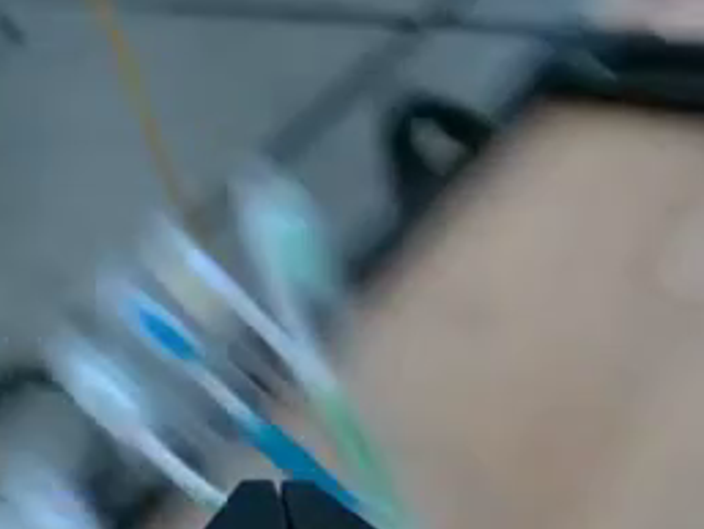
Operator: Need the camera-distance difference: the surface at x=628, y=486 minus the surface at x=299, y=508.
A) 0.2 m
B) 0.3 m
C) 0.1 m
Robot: B) 0.3 m
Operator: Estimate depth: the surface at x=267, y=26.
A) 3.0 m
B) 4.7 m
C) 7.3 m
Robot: A) 3.0 m
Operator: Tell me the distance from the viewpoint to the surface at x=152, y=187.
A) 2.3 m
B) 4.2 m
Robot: A) 2.3 m
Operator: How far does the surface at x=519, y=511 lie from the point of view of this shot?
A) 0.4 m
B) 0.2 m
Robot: A) 0.4 m
